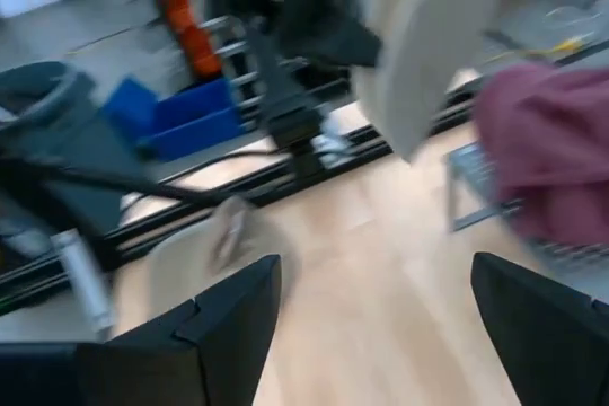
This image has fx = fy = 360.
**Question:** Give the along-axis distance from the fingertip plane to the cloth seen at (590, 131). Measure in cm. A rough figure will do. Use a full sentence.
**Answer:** The forward distance from the fingertips along the tool axis to the cloth seen at (590, 131) is 20 centimetres.

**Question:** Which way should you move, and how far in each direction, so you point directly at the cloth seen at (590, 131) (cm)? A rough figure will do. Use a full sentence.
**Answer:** Aligning the claw with the cloth seen at (590, 131) in the gripper frame takes 19 centimetres to the right and 1 centimetre up.

